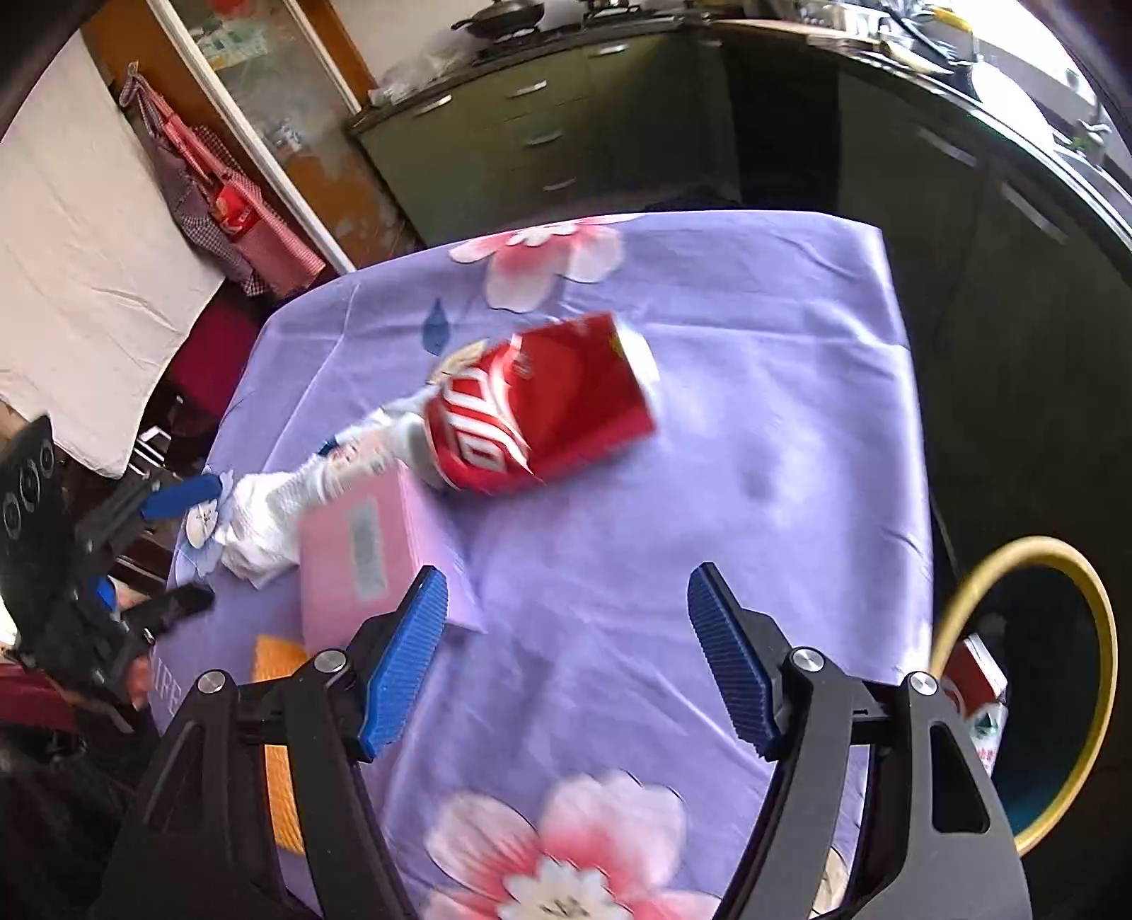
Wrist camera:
### What distance is the red can from the camera at (inches)?
About 7.8 inches.

### How big is the red can along its longest side (inches)?
About 4.4 inches.

### Judging by the image, how wide do you think the red can is (inches)?
About 2.9 inches.

### Give me the range from the camera to the pink box. Measure in inches.
About 7.2 inches.

### Straight-line distance, the pink box located at x=363, y=548 to the red can located at x=556, y=397 (inches)?
About 4.5 inches.

